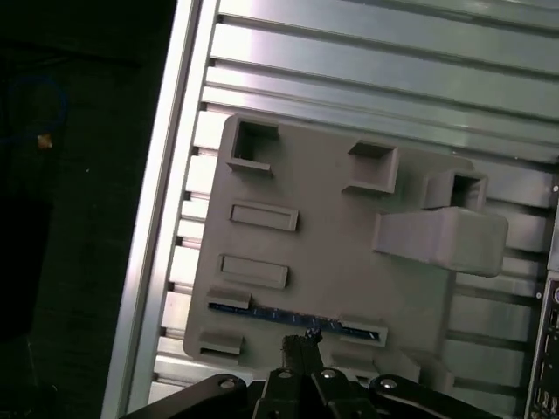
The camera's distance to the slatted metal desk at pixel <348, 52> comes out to 30.3cm.
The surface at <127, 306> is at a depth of 29.8cm.
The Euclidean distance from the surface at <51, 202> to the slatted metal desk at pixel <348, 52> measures 115.0cm.
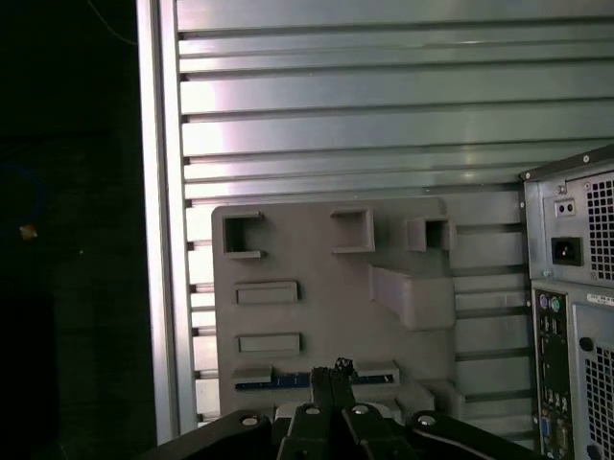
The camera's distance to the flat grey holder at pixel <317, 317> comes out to 34.8cm.
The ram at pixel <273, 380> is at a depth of 32.9cm.
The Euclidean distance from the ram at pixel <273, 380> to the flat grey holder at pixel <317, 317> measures 6.6cm.
